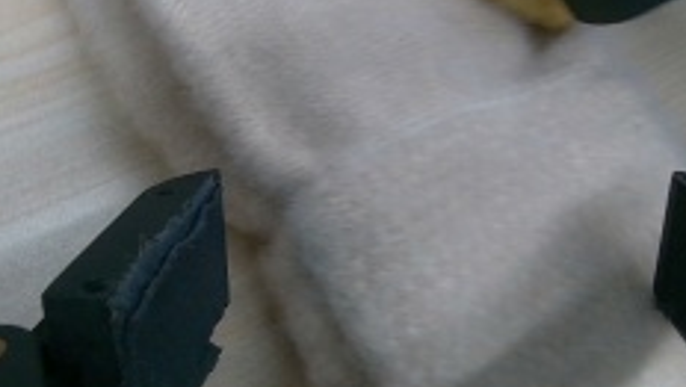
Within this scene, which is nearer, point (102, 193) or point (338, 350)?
point (338, 350)

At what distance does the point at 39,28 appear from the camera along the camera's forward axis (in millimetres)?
136

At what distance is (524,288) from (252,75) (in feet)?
0.192

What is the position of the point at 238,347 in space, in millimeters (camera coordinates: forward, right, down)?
(120, -19, 28)

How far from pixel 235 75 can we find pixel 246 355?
0.051 m

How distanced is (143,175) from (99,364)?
6.7cm

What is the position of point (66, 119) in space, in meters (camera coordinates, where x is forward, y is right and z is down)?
(0.130, -0.054, -0.015)

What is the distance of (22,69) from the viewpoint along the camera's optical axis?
132 millimetres

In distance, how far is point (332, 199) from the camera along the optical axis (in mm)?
105

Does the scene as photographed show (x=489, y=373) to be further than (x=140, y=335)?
Yes

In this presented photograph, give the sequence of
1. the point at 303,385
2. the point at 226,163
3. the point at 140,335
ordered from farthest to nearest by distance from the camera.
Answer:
1. the point at 303,385
2. the point at 226,163
3. the point at 140,335

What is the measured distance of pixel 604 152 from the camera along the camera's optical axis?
12.0 cm

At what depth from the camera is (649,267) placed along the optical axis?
0.097 metres

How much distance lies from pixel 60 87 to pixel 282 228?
0.061 metres

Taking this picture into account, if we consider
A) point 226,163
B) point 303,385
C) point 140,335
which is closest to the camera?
point 140,335

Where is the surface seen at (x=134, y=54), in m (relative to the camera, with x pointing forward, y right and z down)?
(0.123, -0.039, -0.026)

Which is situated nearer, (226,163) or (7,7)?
(226,163)

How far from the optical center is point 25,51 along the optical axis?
0.133m

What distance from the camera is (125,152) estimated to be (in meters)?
0.130

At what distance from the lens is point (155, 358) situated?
2.92 inches

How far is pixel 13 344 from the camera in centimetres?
6.7

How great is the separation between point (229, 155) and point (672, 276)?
0.228 feet
